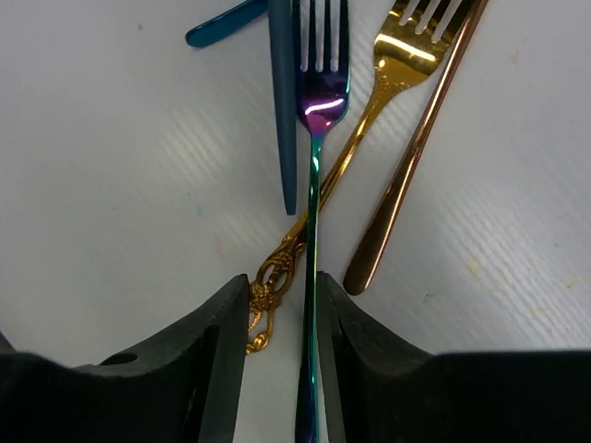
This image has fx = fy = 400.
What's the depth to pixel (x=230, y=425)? About 4.2 inches.
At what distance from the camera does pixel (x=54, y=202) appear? About 7.4 inches from the camera.
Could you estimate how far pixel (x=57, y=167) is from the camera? I'd estimate 7.3 inches.
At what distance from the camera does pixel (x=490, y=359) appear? About 1.3 inches.
